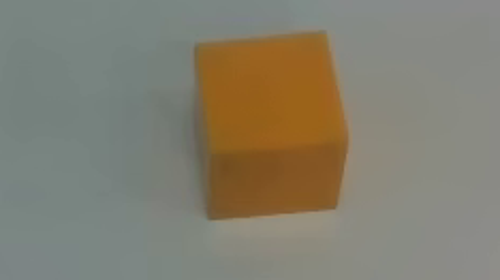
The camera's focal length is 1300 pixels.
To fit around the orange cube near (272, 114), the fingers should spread 40 mm.
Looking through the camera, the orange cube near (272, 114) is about 364 mm away.
